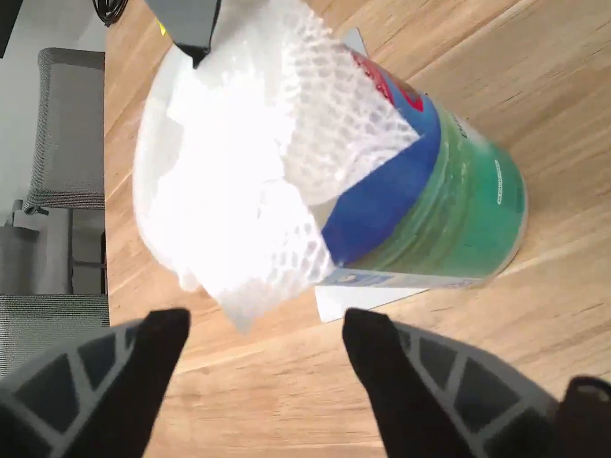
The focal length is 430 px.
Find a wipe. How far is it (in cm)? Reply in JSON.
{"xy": [253, 142], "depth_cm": 12.5}
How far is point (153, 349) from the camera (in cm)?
10.2
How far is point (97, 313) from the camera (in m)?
0.848
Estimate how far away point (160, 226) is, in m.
0.164
